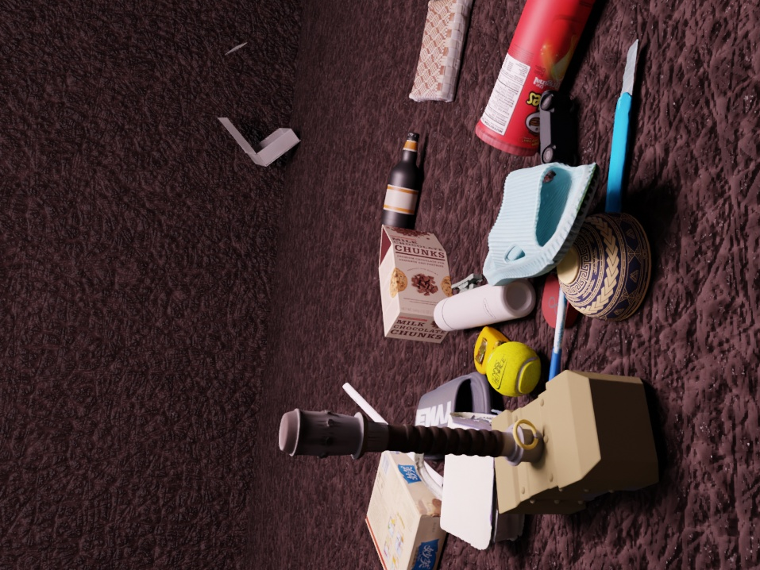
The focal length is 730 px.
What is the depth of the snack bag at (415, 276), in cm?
119.8
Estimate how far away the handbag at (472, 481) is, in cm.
91.6
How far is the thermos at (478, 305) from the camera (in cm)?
100.1
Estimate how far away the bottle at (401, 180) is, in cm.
137.2
